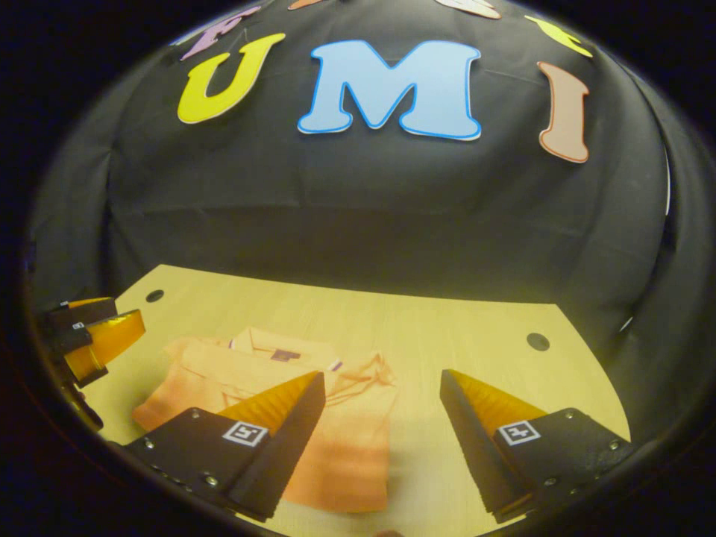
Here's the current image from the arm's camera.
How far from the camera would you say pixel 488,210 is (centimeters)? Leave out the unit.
39.9
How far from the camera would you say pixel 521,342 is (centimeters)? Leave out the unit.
34.1
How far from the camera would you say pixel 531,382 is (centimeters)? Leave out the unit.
25.9
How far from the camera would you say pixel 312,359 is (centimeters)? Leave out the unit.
32.3
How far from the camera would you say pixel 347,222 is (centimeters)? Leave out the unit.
45.8
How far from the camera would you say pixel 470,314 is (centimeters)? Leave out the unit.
42.5
